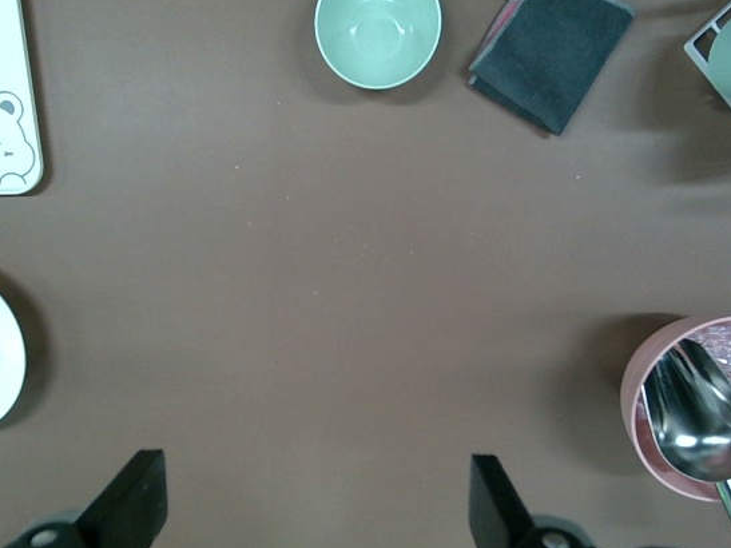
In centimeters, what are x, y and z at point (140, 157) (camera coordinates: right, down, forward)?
(-25.0, -13.0, 57.0)

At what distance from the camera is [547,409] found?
2.017 ft

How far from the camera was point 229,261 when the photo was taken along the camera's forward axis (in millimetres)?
590

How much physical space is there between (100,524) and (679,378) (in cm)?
58.3

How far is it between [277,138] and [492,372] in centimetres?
36.2

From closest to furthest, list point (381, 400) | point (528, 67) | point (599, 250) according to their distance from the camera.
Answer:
point (528, 67) → point (599, 250) → point (381, 400)

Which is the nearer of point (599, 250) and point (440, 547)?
point (599, 250)

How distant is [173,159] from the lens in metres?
0.57

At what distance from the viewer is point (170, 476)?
25.26 inches

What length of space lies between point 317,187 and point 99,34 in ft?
0.93

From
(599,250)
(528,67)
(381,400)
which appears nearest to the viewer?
(528,67)

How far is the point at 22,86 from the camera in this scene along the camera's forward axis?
555 mm

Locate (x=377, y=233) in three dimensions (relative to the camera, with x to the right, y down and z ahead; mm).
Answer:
(13, -45, 580)

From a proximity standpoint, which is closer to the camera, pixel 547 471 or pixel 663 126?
pixel 663 126

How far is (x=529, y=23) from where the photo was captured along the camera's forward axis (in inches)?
20.63

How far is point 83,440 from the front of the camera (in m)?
0.64

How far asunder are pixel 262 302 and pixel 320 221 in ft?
0.38

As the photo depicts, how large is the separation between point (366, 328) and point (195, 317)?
20.1cm

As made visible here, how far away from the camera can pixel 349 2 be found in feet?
1.70

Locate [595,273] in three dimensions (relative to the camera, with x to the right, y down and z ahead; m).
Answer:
(0.258, -0.001, 0.584)

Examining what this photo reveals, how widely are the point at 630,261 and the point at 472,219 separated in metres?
0.18

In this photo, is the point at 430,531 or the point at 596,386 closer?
the point at 596,386

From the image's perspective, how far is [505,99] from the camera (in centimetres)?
54.2
